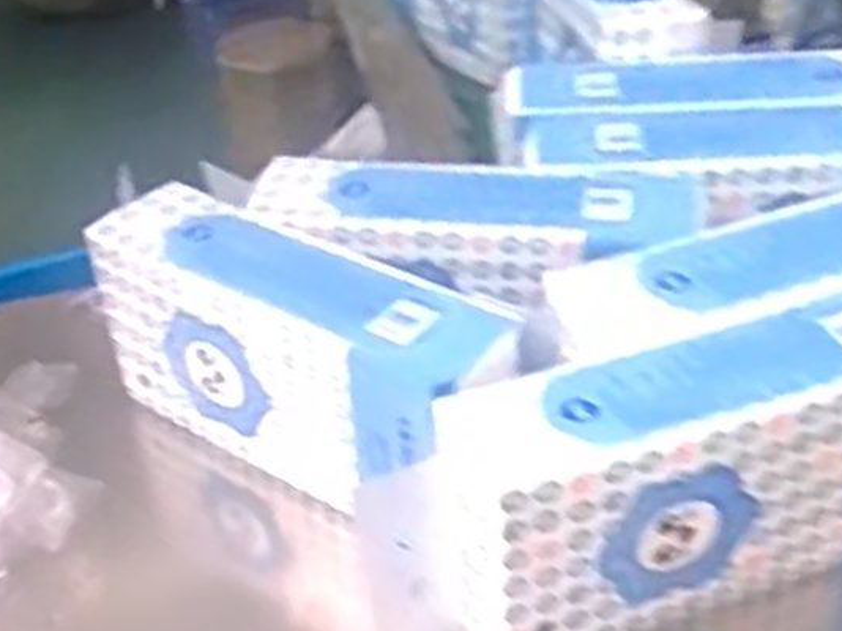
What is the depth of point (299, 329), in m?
0.828
